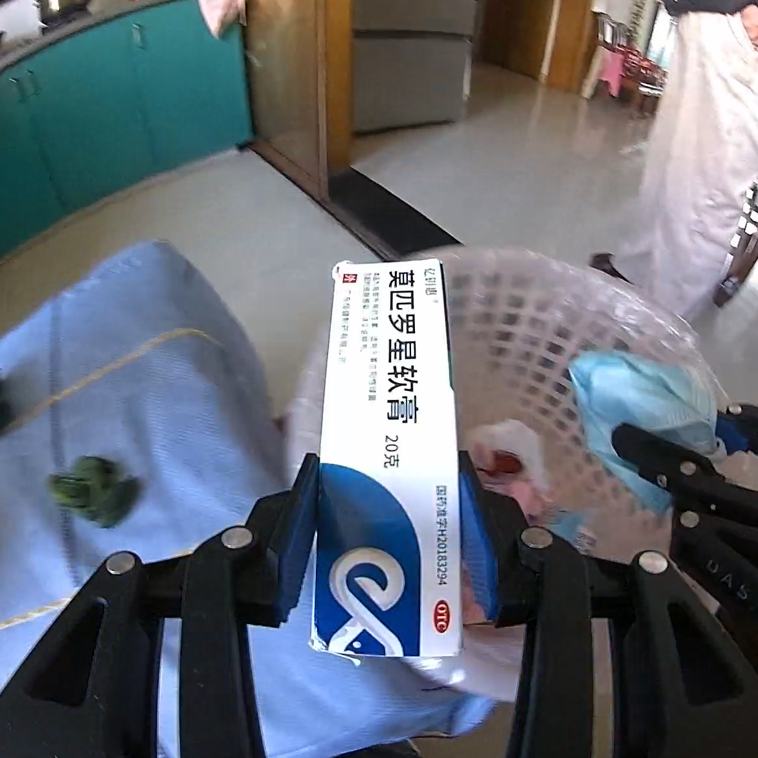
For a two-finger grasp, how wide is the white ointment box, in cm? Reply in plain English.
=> About 3.9 centimetres, judging by the image.
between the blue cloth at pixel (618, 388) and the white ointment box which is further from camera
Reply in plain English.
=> The blue cloth is farther.
